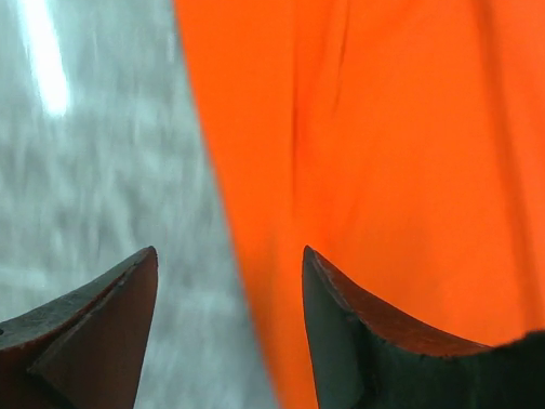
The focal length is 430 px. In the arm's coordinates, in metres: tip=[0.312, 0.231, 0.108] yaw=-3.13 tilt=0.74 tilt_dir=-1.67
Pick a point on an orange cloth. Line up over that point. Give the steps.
Orange cloth: pixel (387, 94)
Going straight down, the gripper lands at: (218, 214)
Offset right in the image ≈ 0.099 m
Offset up in the image ≈ 0.069 m
Image right, in the arm's axes = (cos(yaw), sin(yaw)) = (cos(-3.13), sin(-3.13)) = (-1.000, -0.012)
Image up, in the arm's axes = (-sin(yaw), cos(yaw)) = (0.012, -1.000)
Move = offset right × image right + offset up × image up = 0.099 × (-1.000, -0.012) + 0.069 × (0.012, -1.000) = (-0.098, -0.070) m
New position = tip + move = (0.312, 0.231) + (-0.098, -0.070) = (0.214, 0.161) m
Length of the move = √((-0.098)² + (-0.070)²) = 0.120 m
Lined up before the move (within 0.02 m)? 0.120 ≥ 0.02, so no
